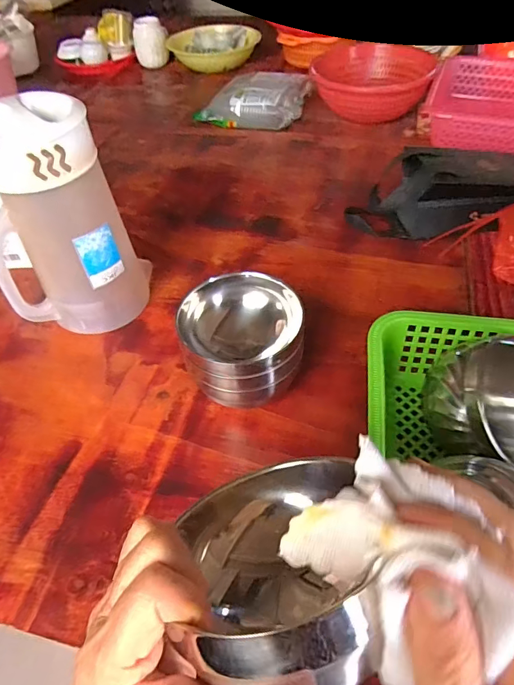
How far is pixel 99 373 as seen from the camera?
21.32 inches

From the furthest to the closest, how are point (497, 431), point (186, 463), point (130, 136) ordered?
point (130, 136), point (186, 463), point (497, 431)

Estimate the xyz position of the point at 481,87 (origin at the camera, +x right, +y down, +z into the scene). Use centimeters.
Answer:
(48.9, -55.5, 97.9)

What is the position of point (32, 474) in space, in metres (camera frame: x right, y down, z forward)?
(-0.231, 0.136, 0.464)

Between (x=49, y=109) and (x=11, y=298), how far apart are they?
0.220 metres

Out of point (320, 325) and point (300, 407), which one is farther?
point (320, 325)

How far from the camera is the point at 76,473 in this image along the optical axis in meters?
0.460

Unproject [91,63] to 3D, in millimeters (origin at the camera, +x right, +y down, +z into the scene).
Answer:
(-487, -821, 1324)

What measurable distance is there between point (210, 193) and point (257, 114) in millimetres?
270

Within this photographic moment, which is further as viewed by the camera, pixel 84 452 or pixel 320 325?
pixel 320 325

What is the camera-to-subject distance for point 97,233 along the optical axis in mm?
508

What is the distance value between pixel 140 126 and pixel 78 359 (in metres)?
0.727

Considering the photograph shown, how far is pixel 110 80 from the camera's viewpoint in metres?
1.356

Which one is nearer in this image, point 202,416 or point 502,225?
point 202,416

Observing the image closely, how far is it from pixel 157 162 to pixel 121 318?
1.491 ft

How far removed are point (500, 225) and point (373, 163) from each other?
282 millimetres

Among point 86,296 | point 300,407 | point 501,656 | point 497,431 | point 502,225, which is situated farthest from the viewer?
point 502,225

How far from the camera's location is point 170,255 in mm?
694

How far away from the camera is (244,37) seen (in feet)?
4.186

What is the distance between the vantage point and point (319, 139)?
0.915m

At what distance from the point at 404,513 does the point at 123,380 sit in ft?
1.380

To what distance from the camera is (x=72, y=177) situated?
455 mm

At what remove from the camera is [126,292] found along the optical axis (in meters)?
0.574
